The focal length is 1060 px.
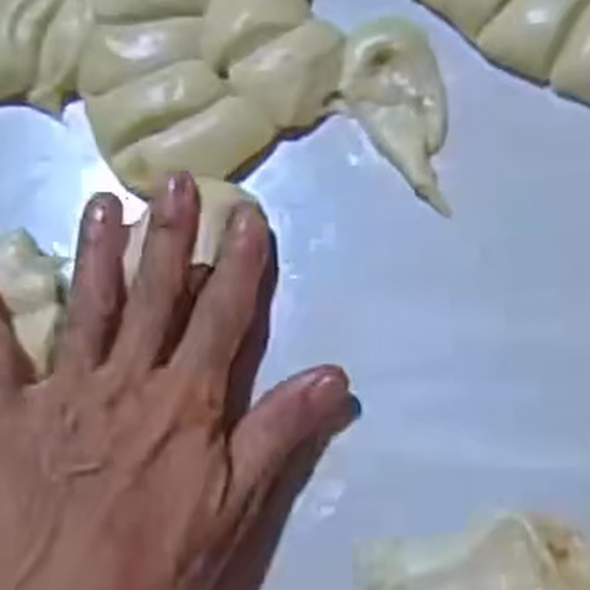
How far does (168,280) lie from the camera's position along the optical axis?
39.8 centimetres

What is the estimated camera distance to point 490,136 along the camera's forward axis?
42.3cm

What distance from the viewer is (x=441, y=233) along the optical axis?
42.4 centimetres

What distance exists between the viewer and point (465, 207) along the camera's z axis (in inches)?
16.69

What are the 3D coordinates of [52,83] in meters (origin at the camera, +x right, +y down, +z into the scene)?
(-0.098, -0.086, 0.435)

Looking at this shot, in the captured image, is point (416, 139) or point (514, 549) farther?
point (416, 139)

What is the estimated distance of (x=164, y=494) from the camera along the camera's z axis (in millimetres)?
352

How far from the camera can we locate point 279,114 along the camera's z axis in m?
0.42

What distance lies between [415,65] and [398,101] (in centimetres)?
1.7

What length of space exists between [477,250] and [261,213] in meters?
0.09

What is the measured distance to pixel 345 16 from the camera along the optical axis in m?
0.43

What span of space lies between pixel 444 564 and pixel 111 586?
0.12 meters

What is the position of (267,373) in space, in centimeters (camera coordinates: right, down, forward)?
(-1.0, 2.9, 41.3)

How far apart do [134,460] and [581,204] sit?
0.20m

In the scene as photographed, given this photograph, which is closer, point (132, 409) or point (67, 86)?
point (132, 409)

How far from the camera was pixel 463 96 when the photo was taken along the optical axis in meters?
0.42

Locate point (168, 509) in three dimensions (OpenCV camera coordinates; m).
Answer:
(-0.039, 0.067, 0.350)

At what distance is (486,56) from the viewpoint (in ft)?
1.40

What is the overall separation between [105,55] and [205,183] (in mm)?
68

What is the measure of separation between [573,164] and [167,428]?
0.630 feet

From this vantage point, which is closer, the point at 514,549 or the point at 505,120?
the point at 514,549
